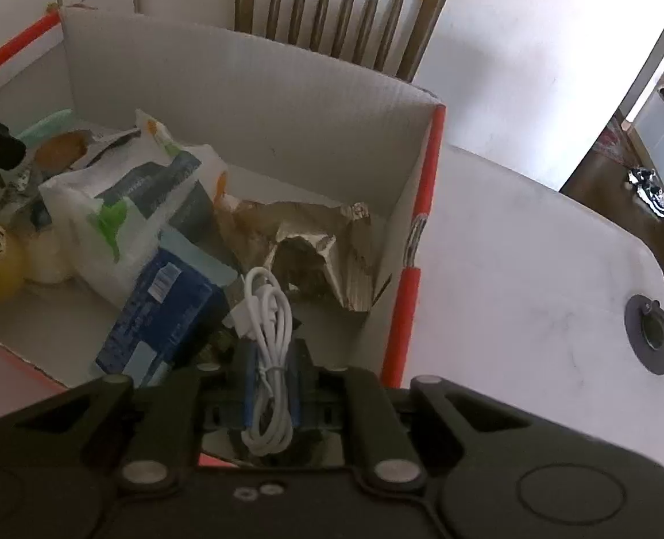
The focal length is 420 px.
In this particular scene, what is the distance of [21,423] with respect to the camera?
0.193 feet

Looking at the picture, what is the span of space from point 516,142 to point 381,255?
1.002 m

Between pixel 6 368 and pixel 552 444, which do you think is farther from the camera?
pixel 6 368

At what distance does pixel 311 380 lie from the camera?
101 mm

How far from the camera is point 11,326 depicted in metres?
0.203

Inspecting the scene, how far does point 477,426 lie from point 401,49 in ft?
3.124

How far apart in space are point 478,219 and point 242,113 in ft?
0.670

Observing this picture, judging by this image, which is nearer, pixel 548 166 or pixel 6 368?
pixel 6 368

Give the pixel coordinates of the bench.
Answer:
(512,258)

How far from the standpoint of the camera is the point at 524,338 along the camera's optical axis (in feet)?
0.941

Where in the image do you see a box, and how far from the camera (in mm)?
(224, 85), 251 mm

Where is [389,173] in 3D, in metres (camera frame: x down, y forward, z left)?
(-0.062, 0.273, -0.038)

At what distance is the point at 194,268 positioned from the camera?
19.4cm

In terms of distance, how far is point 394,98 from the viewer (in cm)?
22.9

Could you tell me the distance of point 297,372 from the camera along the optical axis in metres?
0.106

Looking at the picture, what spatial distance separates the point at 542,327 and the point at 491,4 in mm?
816

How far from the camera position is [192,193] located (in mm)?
221

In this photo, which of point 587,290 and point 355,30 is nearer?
point 587,290

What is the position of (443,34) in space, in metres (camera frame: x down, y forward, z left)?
(-0.539, 0.867, -0.276)
